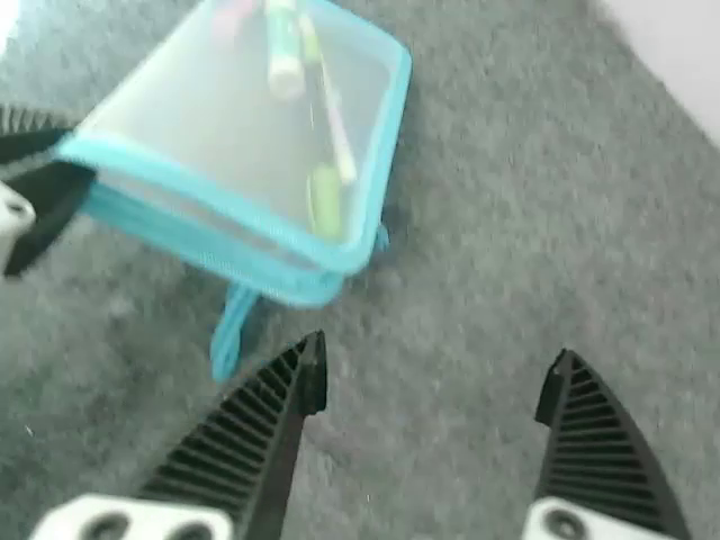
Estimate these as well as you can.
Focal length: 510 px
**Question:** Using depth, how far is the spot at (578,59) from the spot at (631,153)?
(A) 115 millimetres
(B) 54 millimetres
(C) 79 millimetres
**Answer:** (C) 79 millimetres

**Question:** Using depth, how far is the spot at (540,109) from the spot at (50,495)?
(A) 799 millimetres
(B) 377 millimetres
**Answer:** (B) 377 millimetres

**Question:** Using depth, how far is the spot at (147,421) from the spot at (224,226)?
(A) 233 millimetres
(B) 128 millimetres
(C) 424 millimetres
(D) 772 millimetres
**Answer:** (B) 128 millimetres

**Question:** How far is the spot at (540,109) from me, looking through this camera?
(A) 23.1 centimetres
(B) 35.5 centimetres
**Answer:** (B) 35.5 centimetres

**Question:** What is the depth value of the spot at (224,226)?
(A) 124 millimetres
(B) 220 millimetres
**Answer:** (B) 220 millimetres

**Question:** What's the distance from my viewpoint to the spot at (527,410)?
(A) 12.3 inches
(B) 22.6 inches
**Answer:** (A) 12.3 inches

